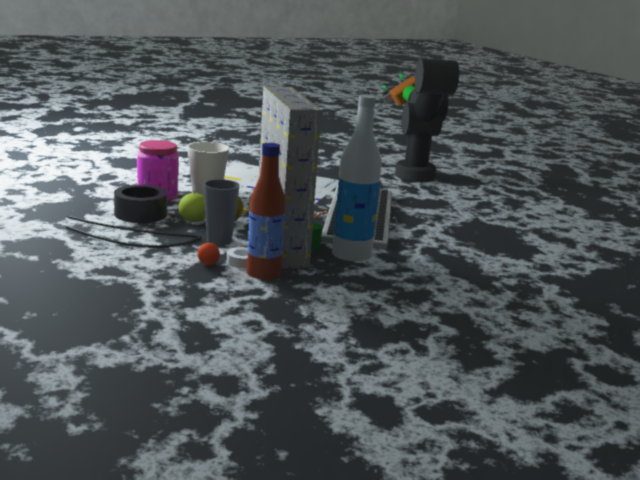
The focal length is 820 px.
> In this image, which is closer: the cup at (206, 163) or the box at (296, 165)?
the box
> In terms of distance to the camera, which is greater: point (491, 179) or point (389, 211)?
point (491, 179)
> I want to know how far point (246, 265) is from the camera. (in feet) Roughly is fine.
5ft
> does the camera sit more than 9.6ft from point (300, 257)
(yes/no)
no
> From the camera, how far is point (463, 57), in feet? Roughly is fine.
14ft
